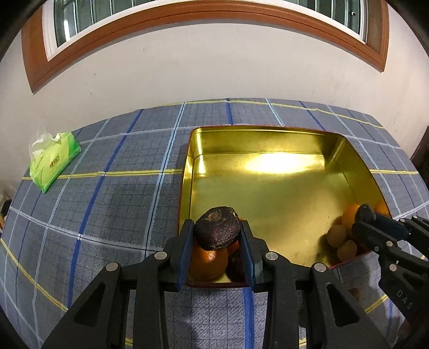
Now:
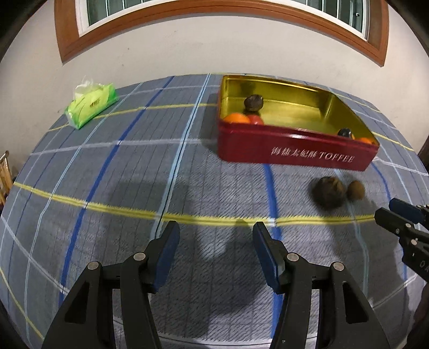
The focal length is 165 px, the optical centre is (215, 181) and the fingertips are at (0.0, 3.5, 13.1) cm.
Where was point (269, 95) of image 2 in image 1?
[257, 146]
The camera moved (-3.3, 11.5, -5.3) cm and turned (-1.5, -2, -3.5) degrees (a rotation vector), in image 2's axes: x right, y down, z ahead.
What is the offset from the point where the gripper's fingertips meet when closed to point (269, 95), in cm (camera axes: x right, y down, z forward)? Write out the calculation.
Same point in image 1: (257, 146)
Lens distortion: too large to triangulate
Depth by eye ≈ 27.7 cm
Right of the camera ≈ 10.5 cm
Down from the camera ≈ -16.6 cm
From the fingertips = (right, down, depth) − fingertips = (10.5, -16.6, 27.7) − (0.0, 3.5, 13.1) = (10.5, -20.1, 14.6) cm
Between the fingers? no
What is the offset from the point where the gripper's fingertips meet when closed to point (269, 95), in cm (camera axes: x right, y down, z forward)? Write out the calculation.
Same point in image 1: (257, 146)
Lens distortion: too large to triangulate
Depth by eye ≈ 27.6 cm
Right of the camera ≈ 10.6 cm
Down from the camera ≈ -16.6 cm
From the fingertips = (right, down, depth) − fingertips = (10.6, -16.6, 27.6) − (0.0, 3.5, 13.1) = (10.6, -20.1, 14.5) cm
Between the fingers? no
